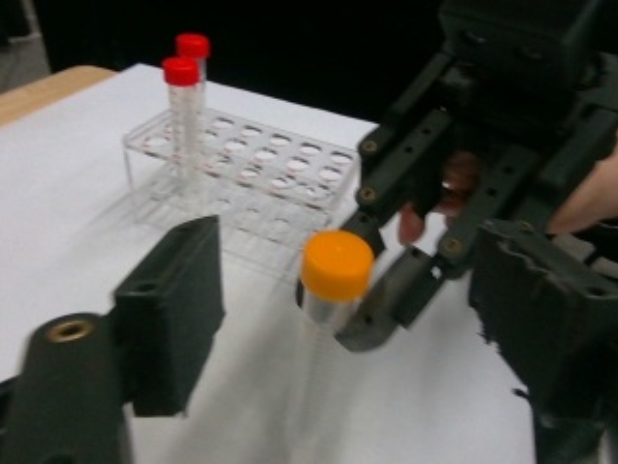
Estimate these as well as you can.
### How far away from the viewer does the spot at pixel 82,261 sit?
289 mm

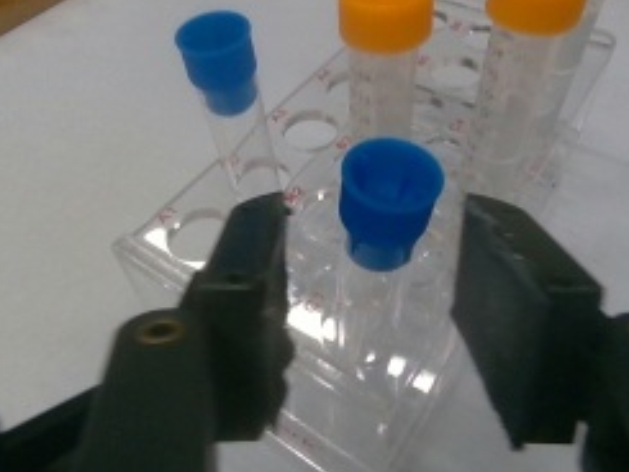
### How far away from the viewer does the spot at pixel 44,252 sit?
232 mm

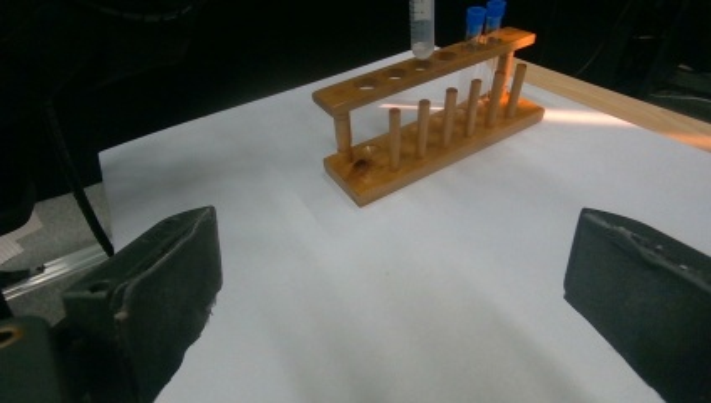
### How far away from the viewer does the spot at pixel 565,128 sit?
386 mm

